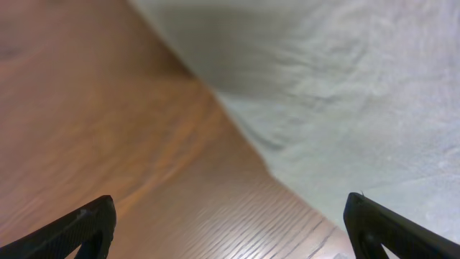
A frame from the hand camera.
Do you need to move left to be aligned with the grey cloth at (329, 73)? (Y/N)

N

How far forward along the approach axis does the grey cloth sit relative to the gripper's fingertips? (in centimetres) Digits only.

15

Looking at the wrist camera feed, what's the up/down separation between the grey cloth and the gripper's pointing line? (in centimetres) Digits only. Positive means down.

-3

